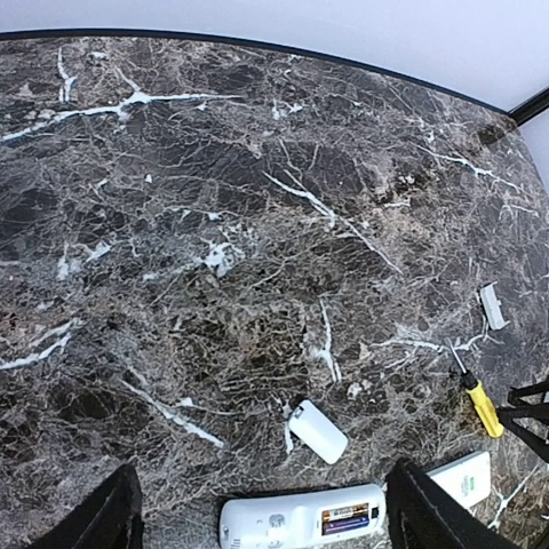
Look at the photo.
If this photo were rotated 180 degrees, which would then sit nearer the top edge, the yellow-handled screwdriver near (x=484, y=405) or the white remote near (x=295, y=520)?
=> The white remote.
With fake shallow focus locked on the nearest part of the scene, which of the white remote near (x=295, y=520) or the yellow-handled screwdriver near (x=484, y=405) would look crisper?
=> The white remote.
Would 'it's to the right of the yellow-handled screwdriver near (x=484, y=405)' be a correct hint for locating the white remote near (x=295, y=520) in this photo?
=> No.
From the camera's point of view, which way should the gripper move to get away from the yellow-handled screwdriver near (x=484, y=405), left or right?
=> Left.
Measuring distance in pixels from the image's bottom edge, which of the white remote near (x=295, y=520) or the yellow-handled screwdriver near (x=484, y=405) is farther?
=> The yellow-handled screwdriver.
